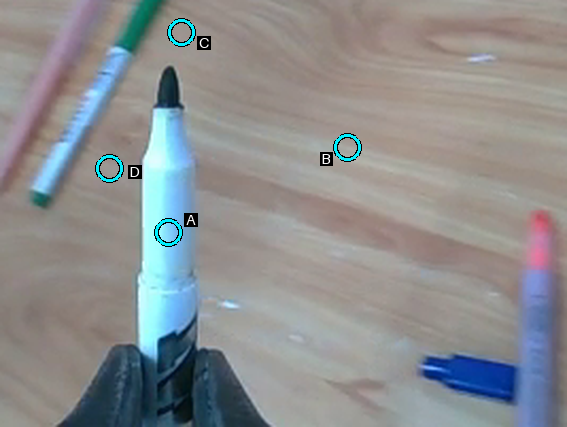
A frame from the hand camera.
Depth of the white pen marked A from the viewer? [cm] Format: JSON {"value_cm": 12.8}
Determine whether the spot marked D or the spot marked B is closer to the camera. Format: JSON {"value": "spot marked B"}
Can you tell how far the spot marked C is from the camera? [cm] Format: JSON {"value_cm": 45.6}
